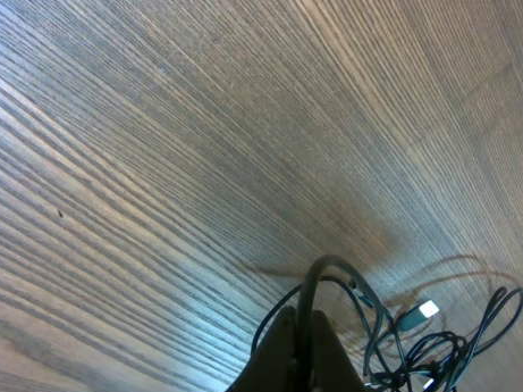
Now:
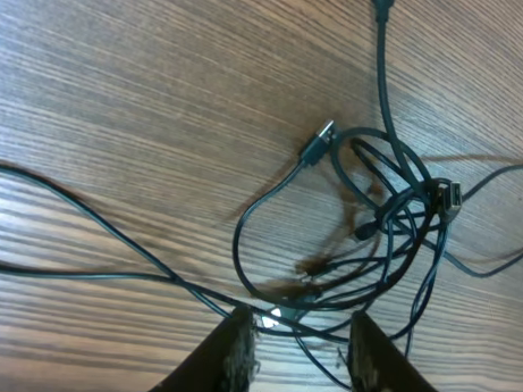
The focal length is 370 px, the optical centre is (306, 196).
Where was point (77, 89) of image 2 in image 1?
[283, 191]
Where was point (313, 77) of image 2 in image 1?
[414, 226]
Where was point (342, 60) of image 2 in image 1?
[435, 220]
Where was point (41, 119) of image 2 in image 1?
[249, 203]
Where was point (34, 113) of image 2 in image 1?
[248, 197]
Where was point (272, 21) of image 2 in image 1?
[412, 187]
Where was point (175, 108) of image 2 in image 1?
[329, 220]
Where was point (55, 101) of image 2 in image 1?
[265, 194]
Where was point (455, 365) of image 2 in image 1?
out of view
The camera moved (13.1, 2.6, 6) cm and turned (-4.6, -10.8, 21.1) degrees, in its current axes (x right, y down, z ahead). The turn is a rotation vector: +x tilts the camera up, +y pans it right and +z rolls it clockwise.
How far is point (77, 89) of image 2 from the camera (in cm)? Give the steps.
Same point in image 1: (283, 191)
Lens distortion: small
Corrected for the turn = (283, 191) rotated by (4.6, 10.8, -21.1) degrees = (346, 158)
Shift in x = 346 - 77 = 269 px
Pixels from centre = 346 - 306 = 40 px
Depth = (focal length × move right - pixels from centre × move ahead) / shift = (370 × 13.1 - 40 × 6) / 269 = (4847 - 240) / 269 = 4607 / 269 = 17.1 cm
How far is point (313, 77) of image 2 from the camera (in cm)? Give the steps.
Same point in image 1: (414, 226)
Lens distortion: small
Corrected for the turn = (414, 226) rotated by (4.6, 10.8, -21.1) degrees = (492, 140)
Shift in x = 492 - 313 = 179 px
Pixels from centre = 492 - 306 = 186 px
Depth = (focal length × move right - pixels from centre × move ahead) / shift = (370 × 13.1 - 186 × 6) / 179 = (4847 - 1116) / 179 = 3731 / 179 = 20.8 cm
